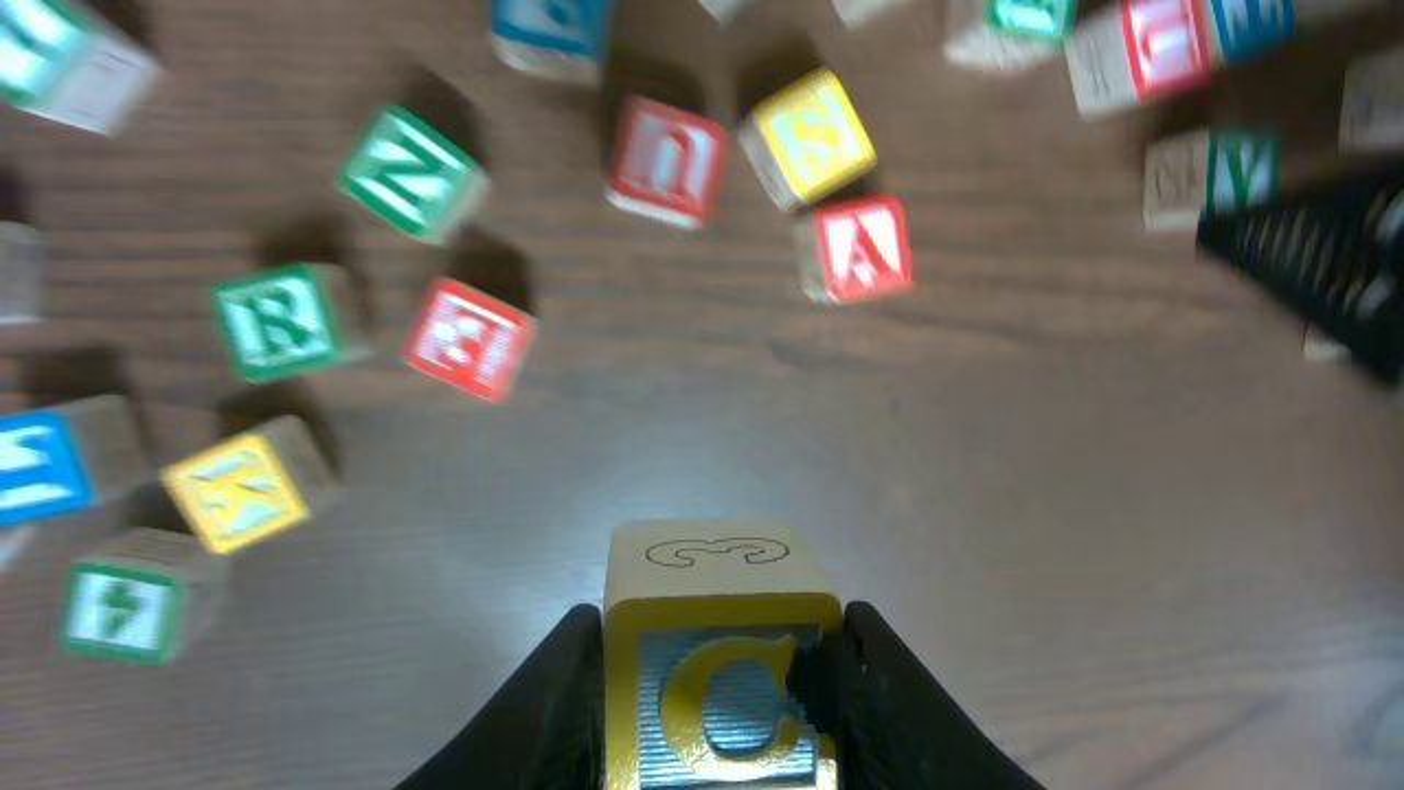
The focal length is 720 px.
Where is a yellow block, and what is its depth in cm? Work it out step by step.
Pixel: (231, 486)
Opposite edges: (186, 518), (284, 469)
Size in pixels = sqrt((284 - 186)^2 + (518 - 469)^2) = 110 px
True size: about 3.3 cm
Depth = focal length * true size / size in pixels = 720 * 3.3 / 110 = 21.6 cm
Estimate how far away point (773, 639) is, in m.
0.087
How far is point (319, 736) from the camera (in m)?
0.263
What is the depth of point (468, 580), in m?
0.262
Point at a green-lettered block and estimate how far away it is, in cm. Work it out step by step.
Pixel: (411, 176)
Opposite edges: (387, 220), (444, 139)
Size in pixels = sqrt((444 - 387)^2 + (220 - 139)^2) = 99 px
True size: about 2.9 cm
Depth = focal length * true size / size in pixels = 720 * 2.9 / 99 = 21.1 cm
